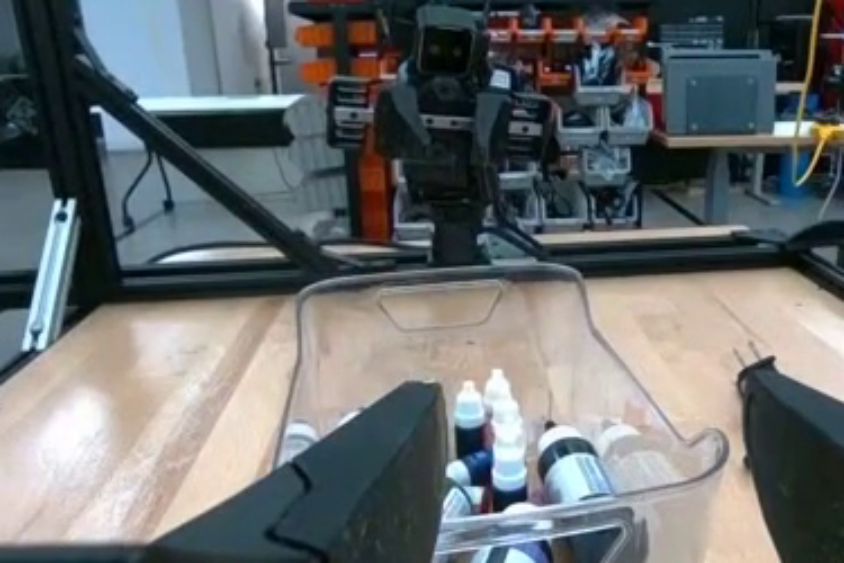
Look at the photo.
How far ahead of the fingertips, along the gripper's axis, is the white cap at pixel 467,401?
268 millimetres more.

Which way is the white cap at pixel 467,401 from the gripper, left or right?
For the white cap at pixel 467,401, it's left.

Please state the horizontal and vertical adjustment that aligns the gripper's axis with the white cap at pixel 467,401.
Move the gripper 45 millimetres to the left and 156 millimetres down.

